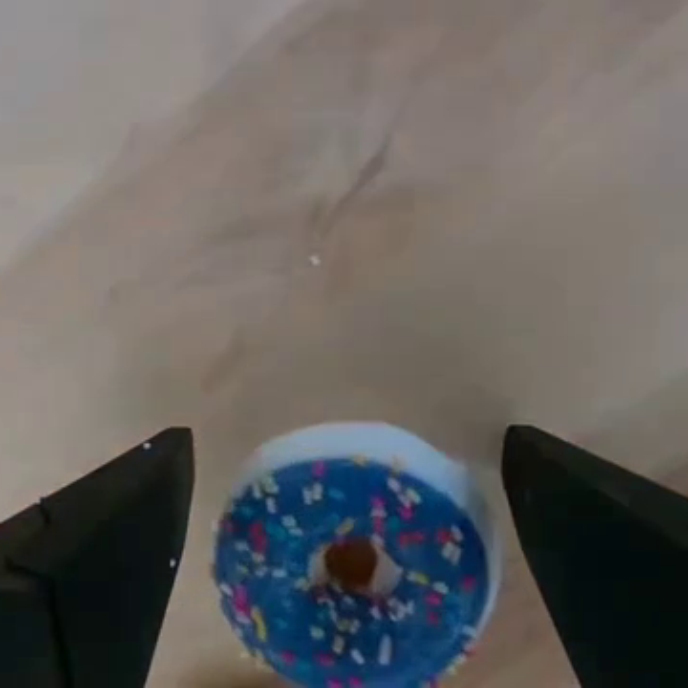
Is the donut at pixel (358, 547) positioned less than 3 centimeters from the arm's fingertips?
yes
